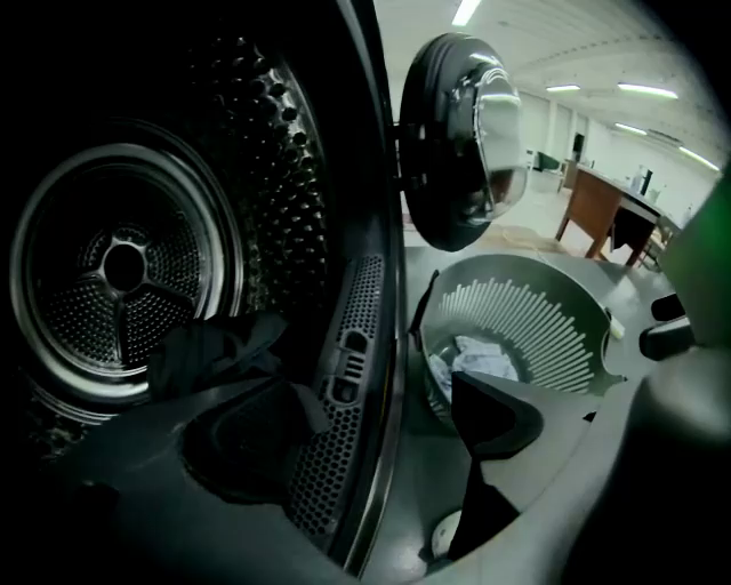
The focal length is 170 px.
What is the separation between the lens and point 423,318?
0.883 feet

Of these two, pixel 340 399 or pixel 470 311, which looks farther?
pixel 470 311

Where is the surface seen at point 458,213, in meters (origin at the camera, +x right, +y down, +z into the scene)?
(0.153, -0.137, 0.264)

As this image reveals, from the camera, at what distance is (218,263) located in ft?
1.144

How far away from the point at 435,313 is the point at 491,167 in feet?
0.875

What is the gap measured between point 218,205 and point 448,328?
0.673 m

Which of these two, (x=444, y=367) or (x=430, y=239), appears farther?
(x=444, y=367)

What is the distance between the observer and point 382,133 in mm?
148

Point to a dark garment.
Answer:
(217, 347)

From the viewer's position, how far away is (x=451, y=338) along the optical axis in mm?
464

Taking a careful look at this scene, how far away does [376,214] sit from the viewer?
0.219 m

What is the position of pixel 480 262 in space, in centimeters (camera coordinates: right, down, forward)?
(20.8, -5.7, 29.1)

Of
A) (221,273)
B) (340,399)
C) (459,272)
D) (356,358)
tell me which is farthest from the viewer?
(221,273)

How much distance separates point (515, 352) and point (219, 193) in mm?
890

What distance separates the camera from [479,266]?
0.298 metres

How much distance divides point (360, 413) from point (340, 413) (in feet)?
0.059

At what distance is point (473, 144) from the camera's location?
6.65 inches

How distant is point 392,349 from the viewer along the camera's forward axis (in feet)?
0.673
